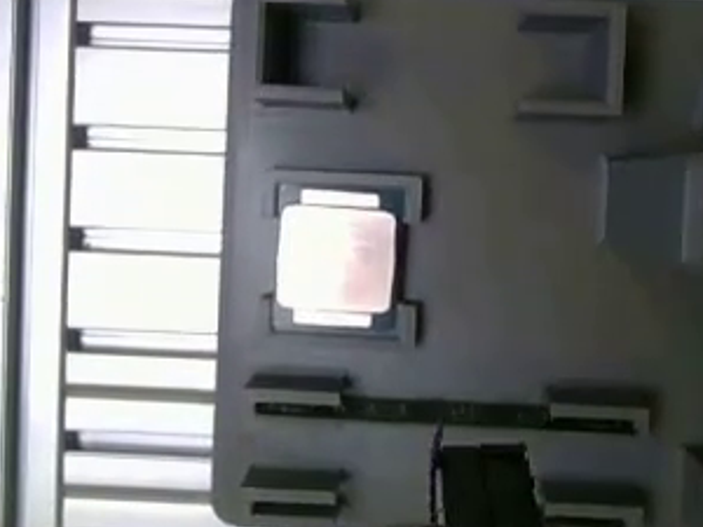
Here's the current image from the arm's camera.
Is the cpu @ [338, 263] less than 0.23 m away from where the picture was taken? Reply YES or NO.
NO
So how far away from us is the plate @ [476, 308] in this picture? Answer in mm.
351 mm
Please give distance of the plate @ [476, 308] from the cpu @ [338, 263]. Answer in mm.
56 mm
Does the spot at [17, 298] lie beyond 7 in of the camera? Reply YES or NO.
YES
